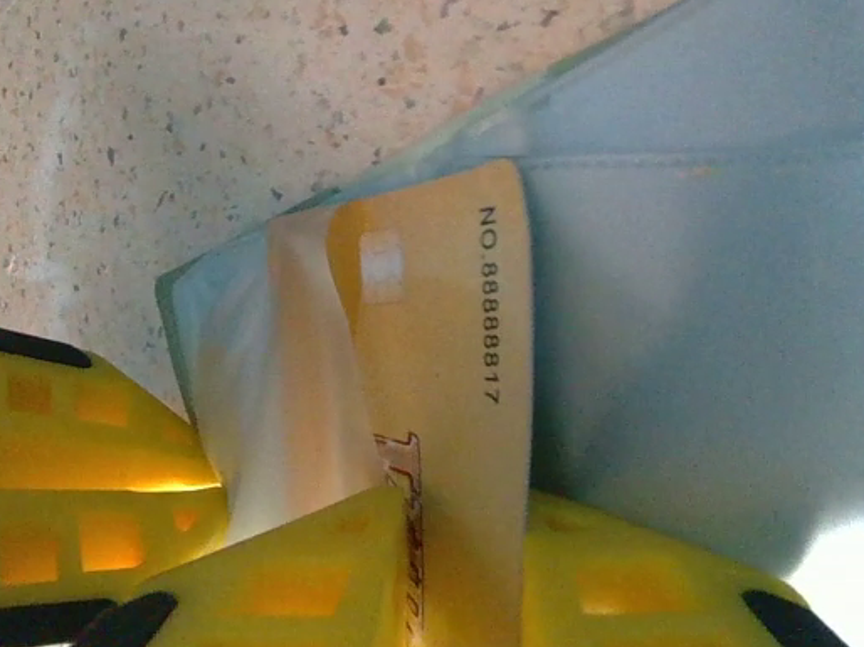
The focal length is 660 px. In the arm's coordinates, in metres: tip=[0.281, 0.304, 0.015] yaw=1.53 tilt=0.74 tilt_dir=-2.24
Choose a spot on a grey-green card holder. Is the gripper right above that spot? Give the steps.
Grey-green card holder: pixel (711, 306)
Spot straight below the gripper: (454, 523)
Gap right in the image ~ 0.033 m
Gap up in the image ~ 0.032 m
Image right, in the arm's axes = (cos(yaw), sin(yaw)) = (cos(1.53), sin(1.53)) = (0.041, 0.999)
Image up, in the arm's axes = (-sin(yaw), cos(yaw)) = (-0.999, 0.041)
Move = gap right * image right + gap up * image up = 0.033 * (0.041, 0.999) + 0.032 * (-0.999, 0.041) = (-0.031, 0.034) m
Goal = tip + move = (0.281, 0.304) + (-0.031, 0.034) = (0.250, 0.338) m
Length of the move = sqrt((-0.031)**2 + 0.034**2) = 0.046 m
Lined up (within 0.02 m)? 0.046 >= 0.02, so no
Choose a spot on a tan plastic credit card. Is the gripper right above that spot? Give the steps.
Tan plastic credit card: pixel (442, 325)
Spot straight below the gripper: (454, 523)
Gap right in the image ~ 0.003 m
Gap up in the image ~ 0.029 m
Image right, in the arm's axes = (cos(yaw), sin(yaw)) = (cos(1.53), sin(1.53)) = (0.041, 0.999)
Image up, in the arm's axes = (-sin(yaw), cos(yaw)) = (-0.999, 0.041)
Move = gap right * image right + gap up * image up = 0.003 * (0.041, 0.999) + 0.029 * (-0.999, 0.041) = (-0.029, 0.004) m
Goal = tip + move = (0.281, 0.304) + (-0.029, 0.004) = (0.252, 0.308) m
Length of the move = sqrt((-0.029)**2 + 0.004**2) = 0.029 m
Lined up (within 0.02 m)? 0.029 >= 0.02, so no
